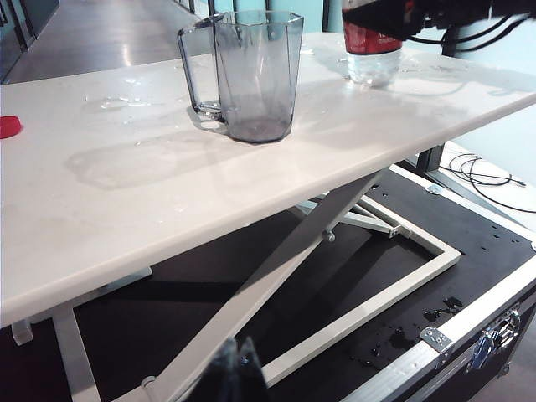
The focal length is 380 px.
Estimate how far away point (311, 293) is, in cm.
61.6
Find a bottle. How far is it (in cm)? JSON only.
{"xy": [373, 52], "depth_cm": 47.4}
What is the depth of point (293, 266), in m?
0.479
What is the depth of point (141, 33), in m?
4.438
